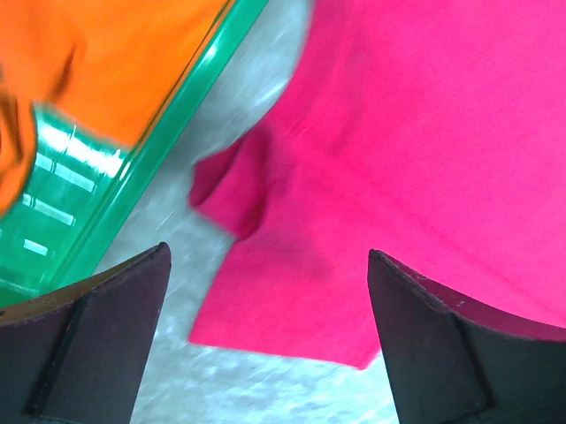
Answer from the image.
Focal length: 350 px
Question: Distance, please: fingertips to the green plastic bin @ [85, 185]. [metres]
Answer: 0.136 m.

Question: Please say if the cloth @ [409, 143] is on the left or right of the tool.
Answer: Right.

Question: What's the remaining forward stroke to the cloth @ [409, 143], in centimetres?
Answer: 13.1 cm.

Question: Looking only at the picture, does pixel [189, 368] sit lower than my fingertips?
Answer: Yes.

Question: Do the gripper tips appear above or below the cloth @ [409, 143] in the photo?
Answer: Below.

